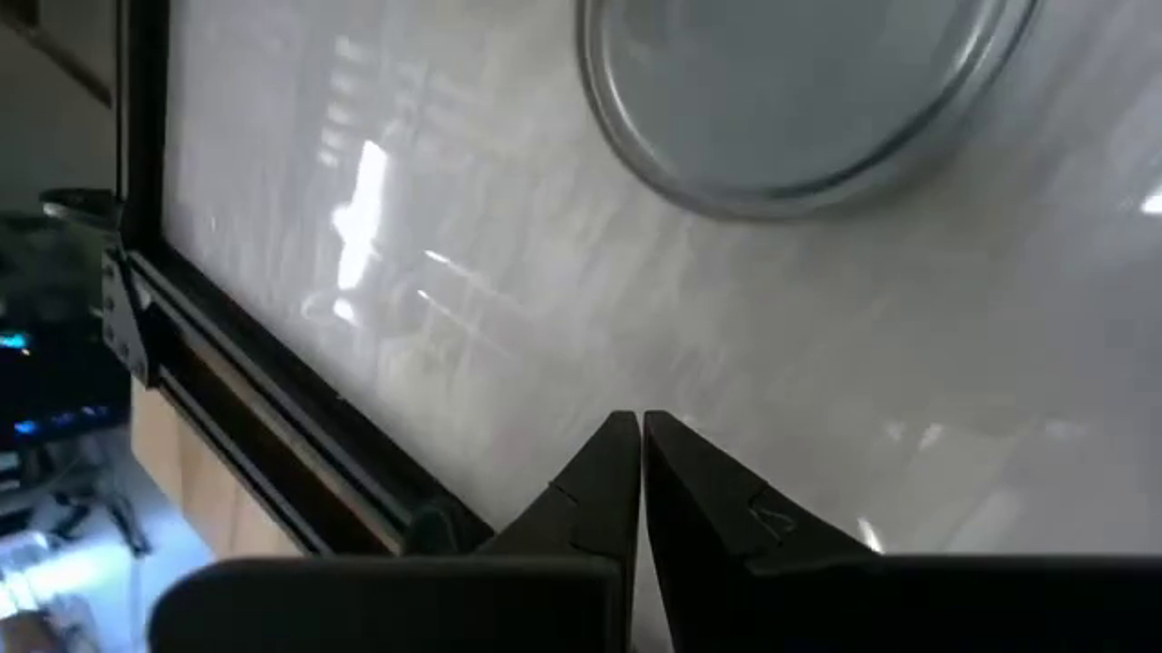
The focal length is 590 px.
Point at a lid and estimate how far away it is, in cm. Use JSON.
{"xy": [776, 100], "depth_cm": 14.1}
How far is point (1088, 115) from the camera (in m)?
0.111
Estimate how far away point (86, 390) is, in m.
2.662
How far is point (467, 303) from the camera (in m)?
0.210
